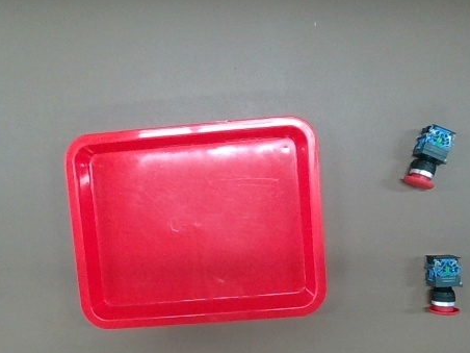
I'm about to grab the red tray. How wide is it? -> 32.8 cm
